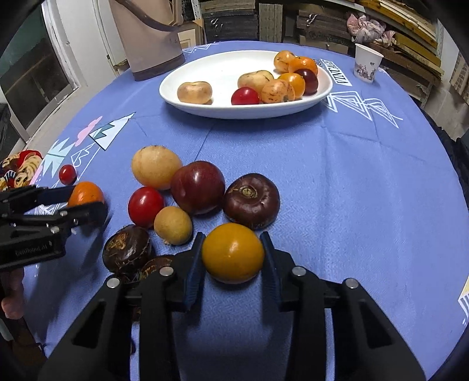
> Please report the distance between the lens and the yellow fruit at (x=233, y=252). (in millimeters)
92 millimeters.
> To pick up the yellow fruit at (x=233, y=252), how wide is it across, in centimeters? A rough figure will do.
4 centimeters.
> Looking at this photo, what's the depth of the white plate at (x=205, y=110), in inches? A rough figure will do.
7 inches.
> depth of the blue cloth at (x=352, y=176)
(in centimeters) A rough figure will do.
15 centimeters.
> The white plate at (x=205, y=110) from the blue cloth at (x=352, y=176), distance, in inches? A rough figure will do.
6 inches.
